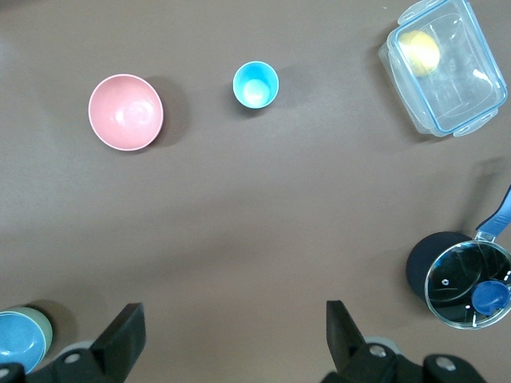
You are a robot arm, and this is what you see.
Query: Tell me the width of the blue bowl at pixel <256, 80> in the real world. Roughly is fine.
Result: 79 millimeters
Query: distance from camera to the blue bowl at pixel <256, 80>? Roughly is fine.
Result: 583 millimeters
